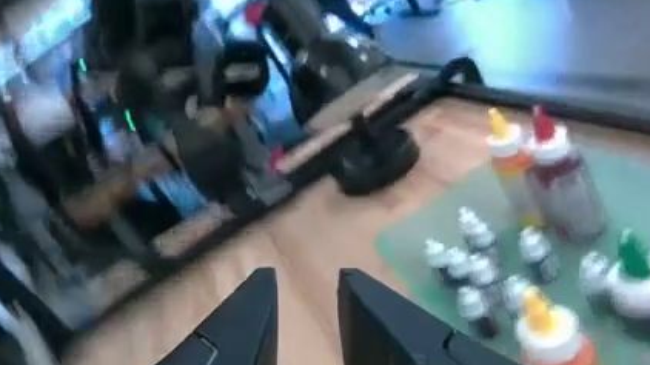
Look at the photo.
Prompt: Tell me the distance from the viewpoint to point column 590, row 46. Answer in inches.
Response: 105.5

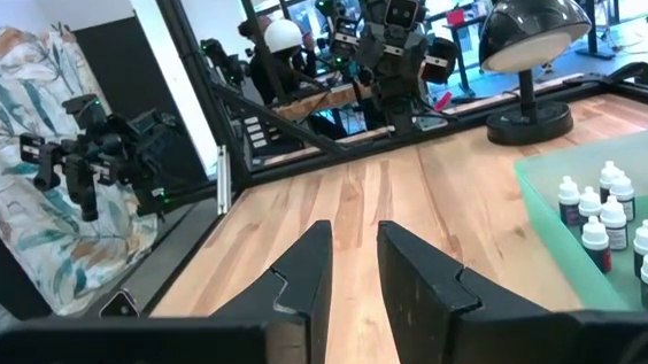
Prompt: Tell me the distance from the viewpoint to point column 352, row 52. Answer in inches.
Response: 22.1

